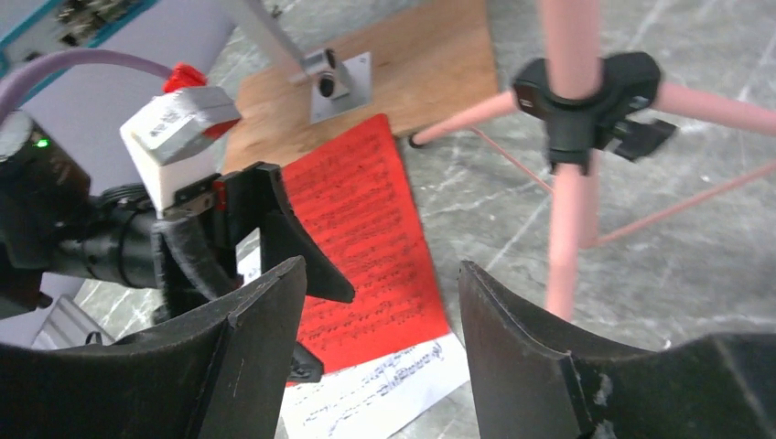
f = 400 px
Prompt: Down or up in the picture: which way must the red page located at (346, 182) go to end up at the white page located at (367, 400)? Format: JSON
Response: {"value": "down"}

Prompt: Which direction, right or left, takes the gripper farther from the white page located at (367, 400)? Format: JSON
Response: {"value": "right"}

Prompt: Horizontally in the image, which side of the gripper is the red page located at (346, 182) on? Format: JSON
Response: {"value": "left"}

